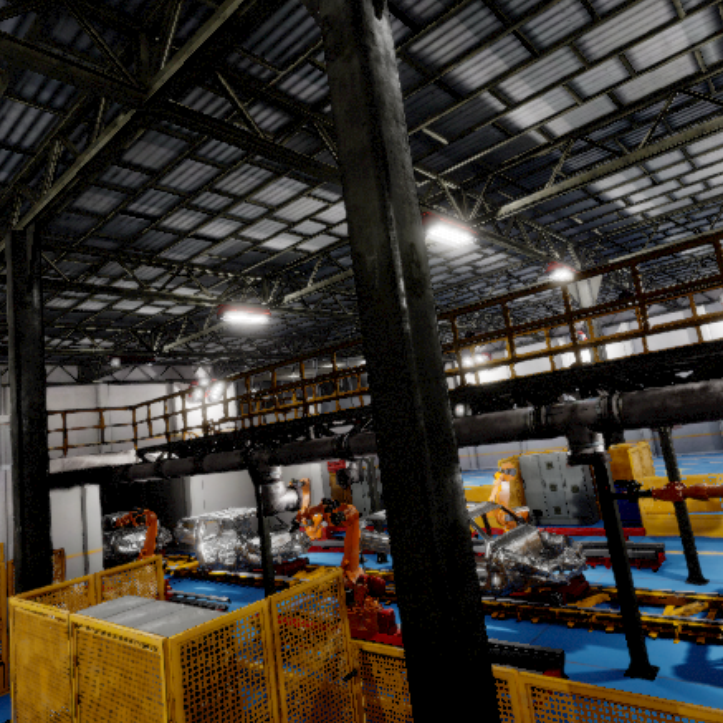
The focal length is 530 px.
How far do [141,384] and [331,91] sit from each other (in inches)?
1114

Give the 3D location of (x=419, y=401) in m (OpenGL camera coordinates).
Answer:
(0.40, -0.26, -3.59)

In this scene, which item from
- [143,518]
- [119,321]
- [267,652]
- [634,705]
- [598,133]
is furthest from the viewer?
[119,321]

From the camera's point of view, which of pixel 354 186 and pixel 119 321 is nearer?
pixel 354 186

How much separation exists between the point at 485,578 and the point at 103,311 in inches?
609

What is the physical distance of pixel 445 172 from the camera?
11.6 m

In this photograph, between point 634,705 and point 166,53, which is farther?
point 166,53

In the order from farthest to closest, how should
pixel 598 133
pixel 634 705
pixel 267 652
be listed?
pixel 598 133 → pixel 267 652 → pixel 634 705

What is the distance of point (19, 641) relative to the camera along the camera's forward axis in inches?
271

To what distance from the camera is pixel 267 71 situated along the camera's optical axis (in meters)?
7.92

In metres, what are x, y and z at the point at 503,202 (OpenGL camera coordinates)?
(3.78, 4.20, -13.65)

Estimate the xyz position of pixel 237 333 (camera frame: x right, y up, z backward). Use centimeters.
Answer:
(-582, 138, -2550)

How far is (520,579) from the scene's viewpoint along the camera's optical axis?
385 inches

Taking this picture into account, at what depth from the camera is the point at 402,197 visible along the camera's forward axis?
3899mm

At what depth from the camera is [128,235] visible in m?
13.2

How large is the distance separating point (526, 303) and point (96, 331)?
20.0m

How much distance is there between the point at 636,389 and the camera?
23.1ft

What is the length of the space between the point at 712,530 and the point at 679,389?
887 cm

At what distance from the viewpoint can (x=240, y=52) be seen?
7.36 m

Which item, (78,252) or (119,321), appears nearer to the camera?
(78,252)

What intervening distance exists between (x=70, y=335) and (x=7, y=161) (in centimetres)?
1185

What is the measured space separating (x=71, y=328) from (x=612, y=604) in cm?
1955

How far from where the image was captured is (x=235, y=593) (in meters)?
14.5
